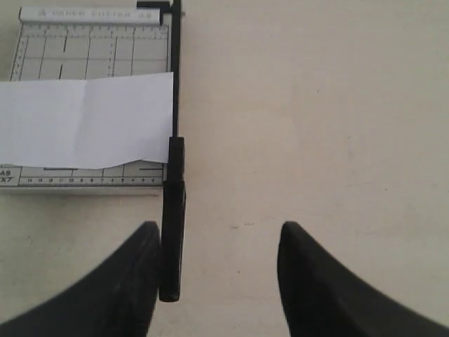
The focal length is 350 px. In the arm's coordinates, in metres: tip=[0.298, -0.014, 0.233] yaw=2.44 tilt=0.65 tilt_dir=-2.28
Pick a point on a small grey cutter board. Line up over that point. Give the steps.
Small grey cutter board: at (92, 49)
Going straight down, the gripper lands at: (215, 258)
Offset right in the image ≈ -0.145 m
Offset up in the image ≈ 0.229 m
Image right, in the arm's axes = (cos(yaw), sin(yaw)) = (cos(2.44), sin(2.44)) = (-0.764, 0.645)
Image up, in the arm's axes = (-sin(yaw), cos(yaw)) = (-0.645, -0.764)
Move = offset right * image right + offset up * image up = -0.145 * (-0.764, 0.645) + 0.229 * (-0.645, -0.764) = (-0.037, -0.268) m
Target = tip + move = (0.298, -0.014) + (-0.037, -0.268) = (0.261, -0.282) m
Length of the move = sqrt((-0.037)^2 + (-0.268)^2) = 0.271 m
Lined up before the move (within 0.02 m)? 0.271 >= 0.02, so no
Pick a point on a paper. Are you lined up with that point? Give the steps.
Paper: at (85, 119)
Going straight down, the gripper lands at: (215, 258)
Offset right in the image ≈ -0.140 m
Offset up in the image ≈ 0.139 m
Image right, in the arm's axes = (cos(yaw), sin(yaw)) = (cos(2.44), sin(2.44)) = (-0.764, 0.645)
Image up, in the arm's axes = (-sin(yaw), cos(yaw)) = (-0.645, -0.764)
Move = offset right * image right + offset up * image up = -0.140 * (-0.764, 0.645) + 0.139 * (-0.645, -0.764) = (0.017, -0.196) m
Target = tip + move = (0.298, -0.014) + (0.017, -0.196) = (0.315, -0.210) m
Length of the move = sqrt(0.017^2 + (-0.196)^2) = 0.197 m
Lined up (within 0.02 m)? 0.197 >= 0.02, so no
